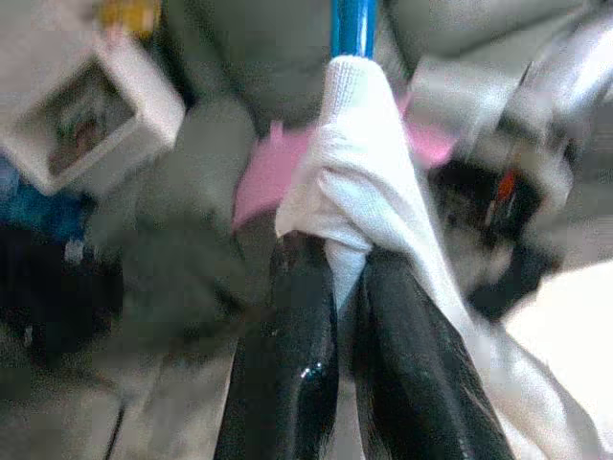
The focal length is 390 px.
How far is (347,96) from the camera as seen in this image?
0.08 m

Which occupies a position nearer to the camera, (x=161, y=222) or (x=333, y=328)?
(x=333, y=328)

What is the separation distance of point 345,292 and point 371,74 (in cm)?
4.7

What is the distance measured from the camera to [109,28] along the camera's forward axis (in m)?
1.03

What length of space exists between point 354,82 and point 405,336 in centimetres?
5.3

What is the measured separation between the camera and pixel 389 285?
0.07 m

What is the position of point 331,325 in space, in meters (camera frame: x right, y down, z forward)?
(0.004, 0.016, 0.064)

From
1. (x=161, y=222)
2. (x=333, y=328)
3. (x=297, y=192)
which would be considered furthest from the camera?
(x=161, y=222)

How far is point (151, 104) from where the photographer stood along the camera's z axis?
0.98 metres

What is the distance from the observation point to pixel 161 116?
1.01 m

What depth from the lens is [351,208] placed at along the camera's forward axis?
0.253ft

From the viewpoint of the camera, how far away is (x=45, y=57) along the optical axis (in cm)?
88.4

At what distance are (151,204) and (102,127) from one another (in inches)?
10.41

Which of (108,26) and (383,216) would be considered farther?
(108,26)

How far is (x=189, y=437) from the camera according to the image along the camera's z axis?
0.99 meters

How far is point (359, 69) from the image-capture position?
83 mm

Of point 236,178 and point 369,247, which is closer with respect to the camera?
point 369,247

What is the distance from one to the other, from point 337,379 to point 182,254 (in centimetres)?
97.9

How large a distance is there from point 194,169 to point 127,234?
226 millimetres

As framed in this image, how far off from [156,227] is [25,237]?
259 millimetres

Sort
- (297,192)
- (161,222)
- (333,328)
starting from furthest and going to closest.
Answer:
(161,222), (297,192), (333,328)

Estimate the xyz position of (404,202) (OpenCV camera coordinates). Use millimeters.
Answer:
(20, -6, 80)

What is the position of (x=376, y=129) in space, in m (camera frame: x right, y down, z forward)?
(0.014, -0.021, 0.081)
